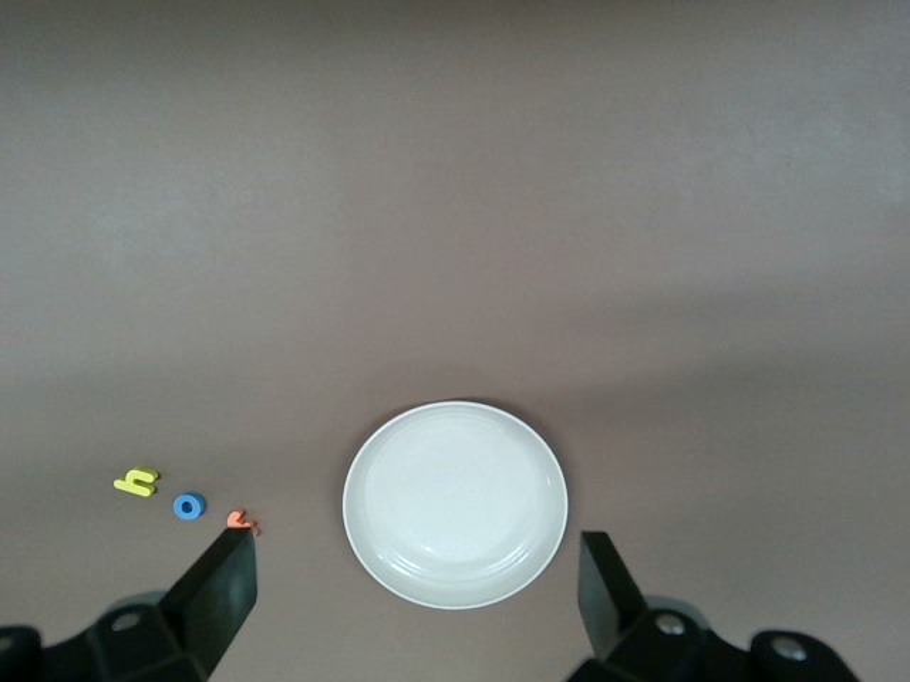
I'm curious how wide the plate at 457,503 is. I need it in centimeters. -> About 19.8 centimeters across.
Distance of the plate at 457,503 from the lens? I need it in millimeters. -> 506 millimeters.
